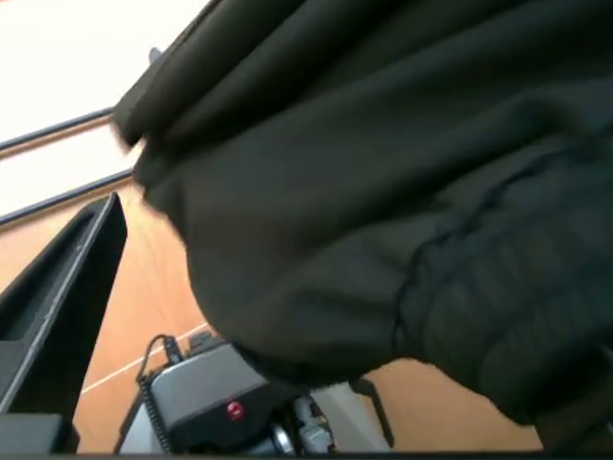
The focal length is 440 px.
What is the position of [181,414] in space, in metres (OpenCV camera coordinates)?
(-0.228, 0.334, 0.780)

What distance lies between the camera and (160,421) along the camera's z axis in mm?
768

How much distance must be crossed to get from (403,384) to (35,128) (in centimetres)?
112.6

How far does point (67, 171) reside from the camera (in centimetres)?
97.4

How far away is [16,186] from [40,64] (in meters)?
0.304

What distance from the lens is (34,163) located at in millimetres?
950

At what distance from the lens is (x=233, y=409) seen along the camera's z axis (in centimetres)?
81.2

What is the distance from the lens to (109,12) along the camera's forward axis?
3.493ft

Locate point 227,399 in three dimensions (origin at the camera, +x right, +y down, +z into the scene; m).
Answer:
(-0.149, 0.314, 0.808)

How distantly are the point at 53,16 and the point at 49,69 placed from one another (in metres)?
0.141

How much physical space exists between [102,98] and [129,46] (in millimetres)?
158

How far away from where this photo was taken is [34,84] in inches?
38.31

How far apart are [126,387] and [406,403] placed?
720 millimetres

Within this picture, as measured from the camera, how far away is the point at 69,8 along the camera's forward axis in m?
1.029

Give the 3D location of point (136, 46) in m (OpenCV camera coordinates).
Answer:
(-0.434, -0.467, 1.077)

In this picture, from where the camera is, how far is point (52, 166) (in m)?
0.964

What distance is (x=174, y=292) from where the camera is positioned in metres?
1.028

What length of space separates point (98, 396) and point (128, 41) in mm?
862
